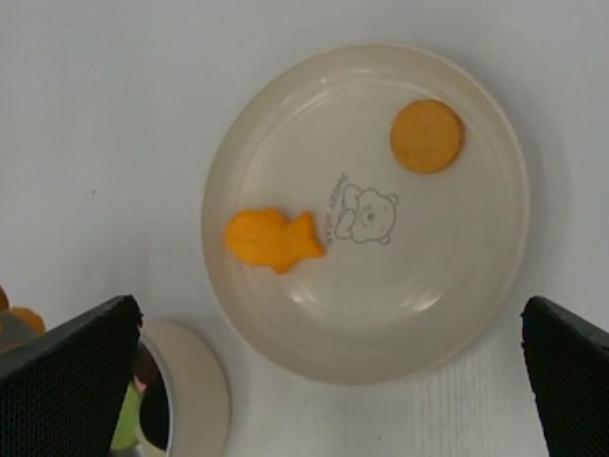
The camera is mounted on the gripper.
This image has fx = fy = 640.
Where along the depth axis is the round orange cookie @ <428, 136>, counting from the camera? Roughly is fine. 36 cm.
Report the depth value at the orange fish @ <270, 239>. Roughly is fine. 39 cm.
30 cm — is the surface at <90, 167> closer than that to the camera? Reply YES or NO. NO.
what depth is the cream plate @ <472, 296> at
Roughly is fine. 34 cm.
